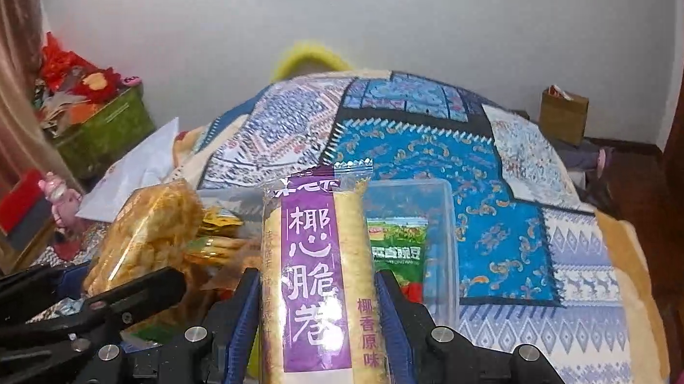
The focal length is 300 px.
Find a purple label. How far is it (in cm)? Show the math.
Pixel: (312, 278)
Endpoints: (282, 275), (341, 273)
Apparent span = sqrt((341 - 282)^2 + (275 - 273)^2) = 59 px
True span ≈ 2.2 cm
Distance from the camera = focal length * true span / apparent span = 300 * 2.2 / 59 = 11.2 cm
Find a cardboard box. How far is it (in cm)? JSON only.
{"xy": [563, 111], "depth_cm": 78.9}
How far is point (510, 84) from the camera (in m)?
1.050
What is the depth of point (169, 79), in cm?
135.6
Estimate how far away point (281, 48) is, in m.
1.182
